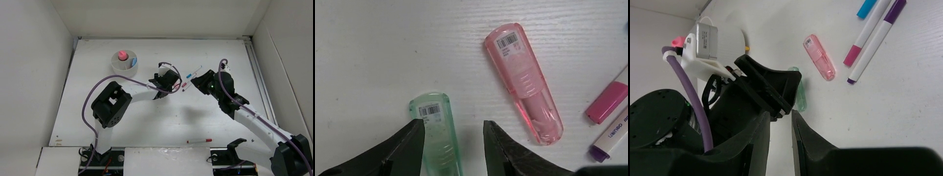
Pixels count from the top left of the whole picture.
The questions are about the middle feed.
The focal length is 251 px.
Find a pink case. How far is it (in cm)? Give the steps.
Location: (524, 84)
Edge pixels: (499, 26), (552, 142)
Size in the image = √((552 − 499)² + (142 − 26)²) = 128 px
Real size ≈ 8.4 cm
Distance = focal length × real size ÷ size in the image = 251 × 8.4 ÷ 128 = 16.5 cm
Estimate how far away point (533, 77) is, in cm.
16.2
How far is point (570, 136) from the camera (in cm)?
17.6
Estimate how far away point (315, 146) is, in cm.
17.5
